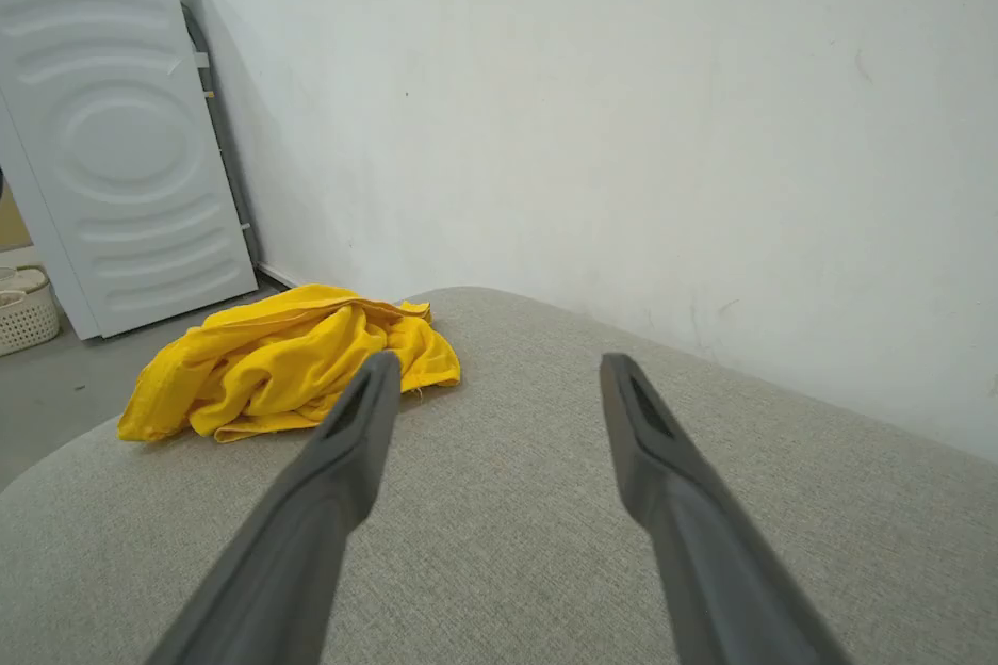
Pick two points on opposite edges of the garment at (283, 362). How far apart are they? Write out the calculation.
Physical span ≈ 22.8 cm
Opposite edges: (125, 410), (431, 319)
Apparent span = √((431 − 125)² + (410 − 319)²) = 319 px
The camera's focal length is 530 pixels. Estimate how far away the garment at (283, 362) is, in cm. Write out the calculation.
Depth = focal length × physical span / apparent span = 530 × 22.8 / 319 = 37.9 cm
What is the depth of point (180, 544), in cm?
29.4
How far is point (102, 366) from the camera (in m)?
1.328
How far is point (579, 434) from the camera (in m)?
0.342
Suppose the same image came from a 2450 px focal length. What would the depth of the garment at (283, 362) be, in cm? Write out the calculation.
Depth = focal length × physical span / apparent span = 2450 × 22.8 / 319 = 175.1 cm
